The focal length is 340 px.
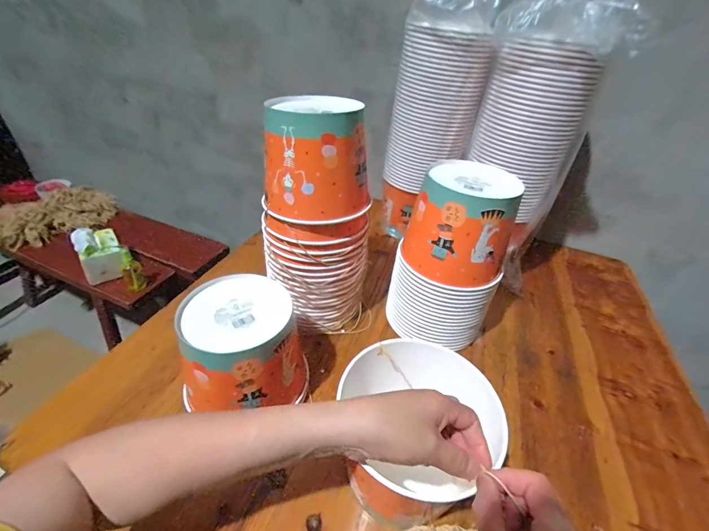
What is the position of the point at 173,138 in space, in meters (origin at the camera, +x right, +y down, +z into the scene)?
(-0.647, -0.454, 1.210)

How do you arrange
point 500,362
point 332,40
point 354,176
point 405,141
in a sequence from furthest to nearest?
1. point 332,40
2. point 405,141
3. point 500,362
4. point 354,176

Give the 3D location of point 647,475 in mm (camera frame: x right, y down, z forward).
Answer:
(362, 260, 420)

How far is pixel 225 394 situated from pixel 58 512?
0.16m

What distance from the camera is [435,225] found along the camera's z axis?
17.88 inches

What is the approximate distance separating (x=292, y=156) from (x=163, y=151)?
105.8cm

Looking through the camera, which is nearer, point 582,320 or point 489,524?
point 489,524

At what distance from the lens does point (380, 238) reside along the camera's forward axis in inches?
31.82

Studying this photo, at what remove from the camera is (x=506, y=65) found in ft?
1.81

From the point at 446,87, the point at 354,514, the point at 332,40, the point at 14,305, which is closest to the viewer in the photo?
the point at 354,514

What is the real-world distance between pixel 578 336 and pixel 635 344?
9.4cm

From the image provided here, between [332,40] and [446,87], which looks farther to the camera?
[332,40]

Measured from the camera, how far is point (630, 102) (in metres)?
0.67

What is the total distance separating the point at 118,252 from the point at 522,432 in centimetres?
95.3

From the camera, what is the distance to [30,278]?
52.48 inches

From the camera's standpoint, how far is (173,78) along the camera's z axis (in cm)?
109.4

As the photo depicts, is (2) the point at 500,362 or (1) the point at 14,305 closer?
(2) the point at 500,362

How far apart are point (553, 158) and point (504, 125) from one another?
0.10 metres

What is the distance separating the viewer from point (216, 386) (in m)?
0.37

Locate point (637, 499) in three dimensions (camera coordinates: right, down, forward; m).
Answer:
(0.332, 0.275, 0.399)

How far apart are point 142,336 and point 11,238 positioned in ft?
2.59

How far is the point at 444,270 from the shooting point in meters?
0.47

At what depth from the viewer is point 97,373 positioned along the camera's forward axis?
48.8 cm
